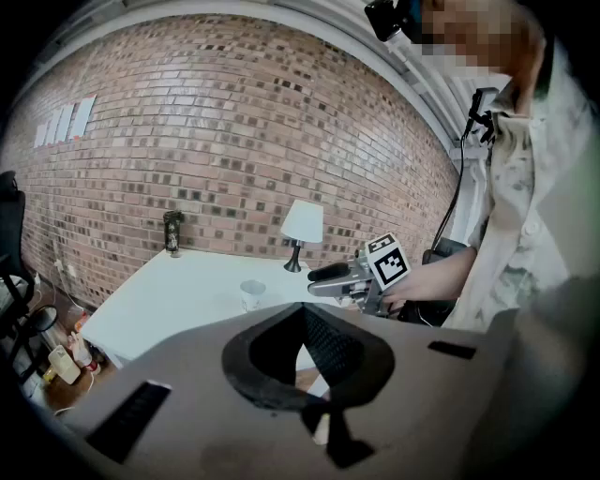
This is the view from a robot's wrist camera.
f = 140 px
Is the cup near column 251, row 293 nearer to the camera than pixel column 390, row 178, or the other way round?
=> The cup near column 251, row 293
Is pixel column 266, row 110 nearer to the camera than pixel column 388, row 168, or the other way round?
=> Pixel column 266, row 110
Is pixel column 214, row 308 nearer to the camera than pixel column 408, row 161, or the other way round?
=> Pixel column 214, row 308
Is pixel column 347, row 315 nearer to the camera than pixel column 262, row 288, or the other way round?
=> Pixel column 347, row 315
Judging from the image, how far is the cup near column 251, row 293 from pixel column 214, row 308? [centimetres]
=> Approximately 12.6 cm
